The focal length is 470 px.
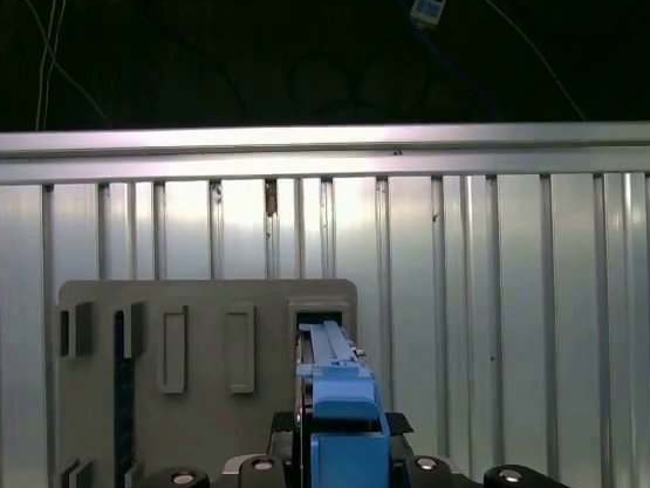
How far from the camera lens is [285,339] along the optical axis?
321mm

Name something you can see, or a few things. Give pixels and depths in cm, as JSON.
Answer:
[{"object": "disk", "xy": [344, 438], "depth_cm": 12.3}]

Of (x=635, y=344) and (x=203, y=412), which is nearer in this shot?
(x=203, y=412)

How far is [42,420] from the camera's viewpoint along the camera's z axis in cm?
31.8

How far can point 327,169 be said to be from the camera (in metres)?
0.337

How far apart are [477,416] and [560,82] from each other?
116.0 centimetres

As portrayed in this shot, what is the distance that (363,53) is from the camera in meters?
1.205

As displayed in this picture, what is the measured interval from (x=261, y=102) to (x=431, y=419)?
1.011 m

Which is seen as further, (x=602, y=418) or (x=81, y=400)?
(x=602, y=418)

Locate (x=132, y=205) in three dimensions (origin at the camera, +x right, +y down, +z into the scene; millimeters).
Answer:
(-138, -28, 330)

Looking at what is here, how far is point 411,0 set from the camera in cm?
121.3

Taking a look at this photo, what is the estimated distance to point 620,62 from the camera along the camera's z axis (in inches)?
49.03

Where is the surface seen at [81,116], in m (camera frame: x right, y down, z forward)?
(-0.621, -0.326, 1.161)

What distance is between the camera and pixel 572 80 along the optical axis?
1.234 meters

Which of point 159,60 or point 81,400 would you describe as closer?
point 81,400

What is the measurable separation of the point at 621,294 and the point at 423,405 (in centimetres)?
16.8

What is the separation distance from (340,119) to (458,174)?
0.894 m

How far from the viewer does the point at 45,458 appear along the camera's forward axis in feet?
1.041
